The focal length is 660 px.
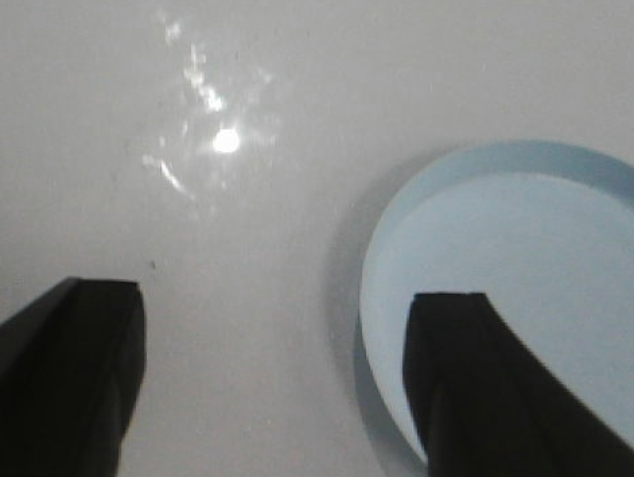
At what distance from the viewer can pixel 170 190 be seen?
1.086 ft

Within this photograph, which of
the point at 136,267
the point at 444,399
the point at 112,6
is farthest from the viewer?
the point at 112,6

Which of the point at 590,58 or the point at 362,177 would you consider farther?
the point at 590,58

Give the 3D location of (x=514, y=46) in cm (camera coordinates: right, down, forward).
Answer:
(11.6, -11.3, 38.8)

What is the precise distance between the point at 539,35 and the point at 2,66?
0.308 m

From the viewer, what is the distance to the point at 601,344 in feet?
1.067

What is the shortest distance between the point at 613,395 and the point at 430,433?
0.252 meters

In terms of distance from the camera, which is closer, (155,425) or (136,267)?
(155,425)

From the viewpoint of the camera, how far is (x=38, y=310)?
0.099m

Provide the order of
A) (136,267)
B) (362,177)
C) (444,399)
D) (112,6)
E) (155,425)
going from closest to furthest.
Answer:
(444,399) < (155,425) < (136,267) < (362,177) < (112,6)

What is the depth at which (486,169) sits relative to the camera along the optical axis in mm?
354

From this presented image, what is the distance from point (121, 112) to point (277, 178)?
3.61 inches

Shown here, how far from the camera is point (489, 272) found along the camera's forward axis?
0.333 meters

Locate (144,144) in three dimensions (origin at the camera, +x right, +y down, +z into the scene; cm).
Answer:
(-9.0, -4.9, 33.9)

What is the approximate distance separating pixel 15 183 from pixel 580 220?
0.943ft

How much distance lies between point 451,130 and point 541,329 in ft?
0.371

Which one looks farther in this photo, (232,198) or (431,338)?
(232,198)

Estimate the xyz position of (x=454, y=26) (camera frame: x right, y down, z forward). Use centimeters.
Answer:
(8.2, -12.6, 39.0)

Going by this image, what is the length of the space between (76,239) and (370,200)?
0.148m

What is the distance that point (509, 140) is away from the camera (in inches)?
14.01

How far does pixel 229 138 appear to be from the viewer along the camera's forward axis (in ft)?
1.135

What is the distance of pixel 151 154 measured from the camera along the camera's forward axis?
0.337 m

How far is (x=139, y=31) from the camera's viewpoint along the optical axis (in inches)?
14.37
